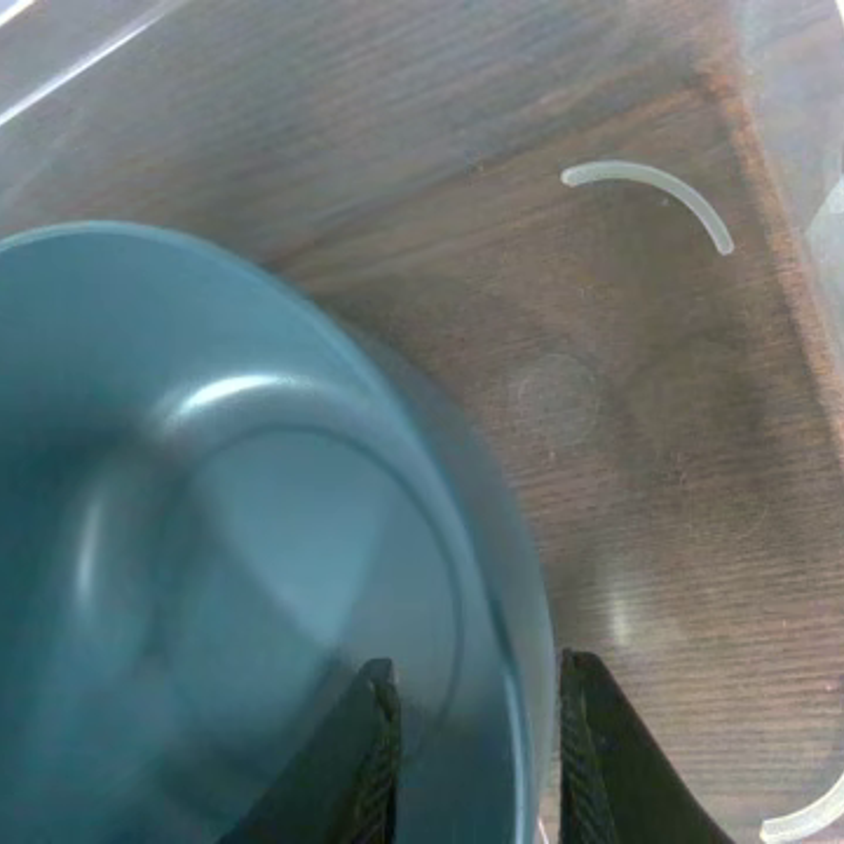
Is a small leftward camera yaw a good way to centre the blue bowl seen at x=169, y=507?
yes
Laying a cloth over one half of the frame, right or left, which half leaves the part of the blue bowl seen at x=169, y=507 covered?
left
